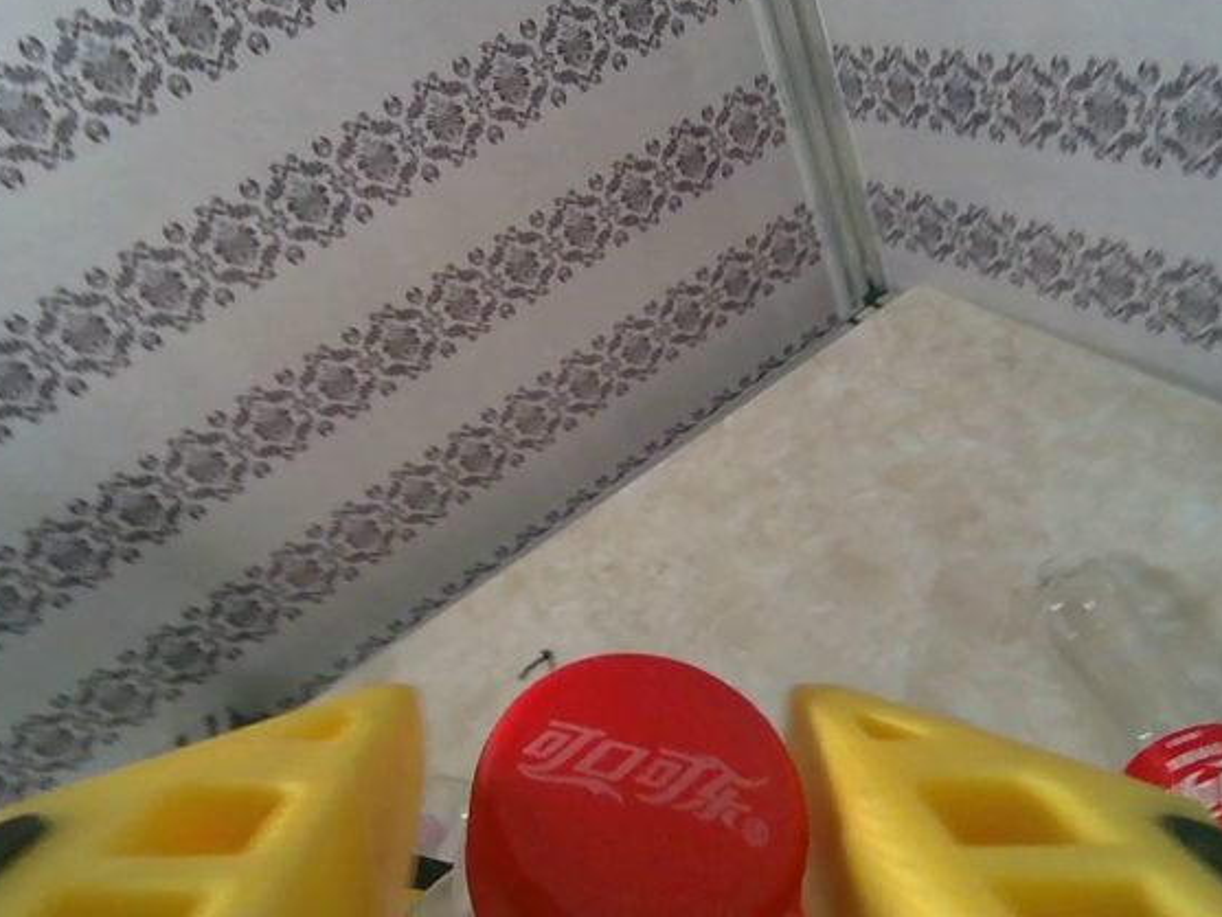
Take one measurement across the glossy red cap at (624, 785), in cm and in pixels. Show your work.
Actual size ≈ 3.1 cm
Edges: (472, 785), (799, 785)
Size in pixels = 799 - 472 = 327 px
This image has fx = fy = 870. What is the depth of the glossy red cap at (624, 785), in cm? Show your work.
Depth = focal length * actual size / size in pixels = 870 * 3.1 / 327 = 8.2 cm
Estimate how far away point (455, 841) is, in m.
0.556
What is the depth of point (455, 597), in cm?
81.4
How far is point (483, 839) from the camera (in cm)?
8.0
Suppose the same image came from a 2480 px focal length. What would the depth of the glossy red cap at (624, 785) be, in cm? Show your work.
Depth = focal length * actual size / size in pixels = 2480 * 3.1 / 327 = 23.5 cm
